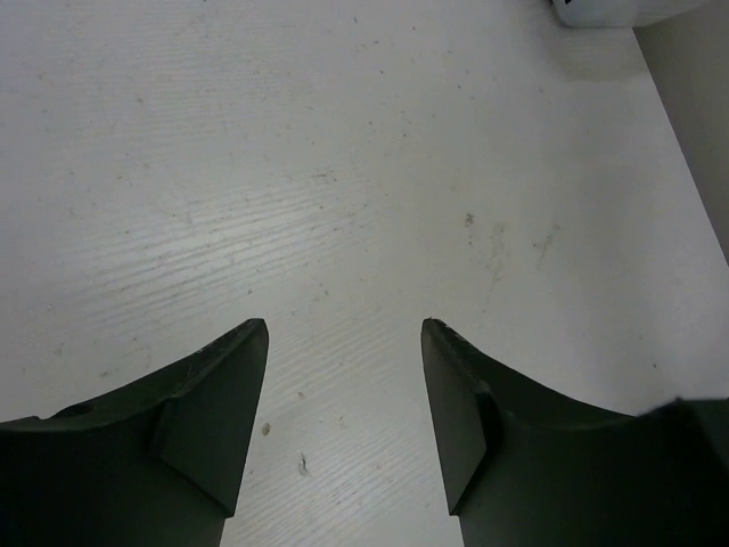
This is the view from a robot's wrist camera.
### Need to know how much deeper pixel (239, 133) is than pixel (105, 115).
1.3 inches.

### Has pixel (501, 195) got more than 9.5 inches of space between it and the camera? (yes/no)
Yes.

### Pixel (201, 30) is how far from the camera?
9.7 inches.

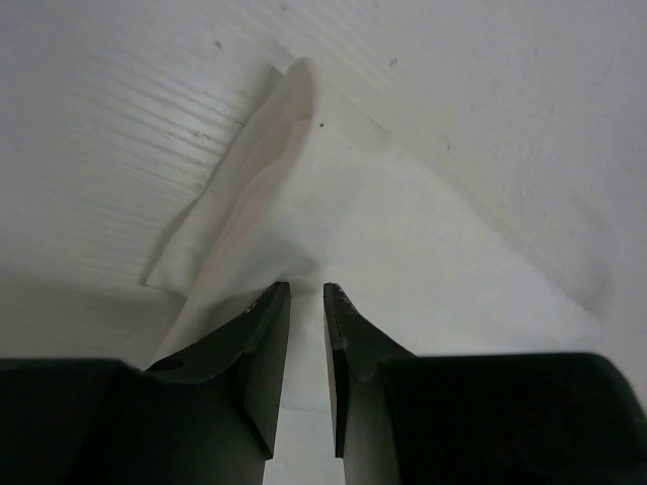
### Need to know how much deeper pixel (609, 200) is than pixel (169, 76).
8.7 inches.

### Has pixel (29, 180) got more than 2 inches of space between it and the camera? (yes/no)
Yes.

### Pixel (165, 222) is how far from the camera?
4.9 inches.

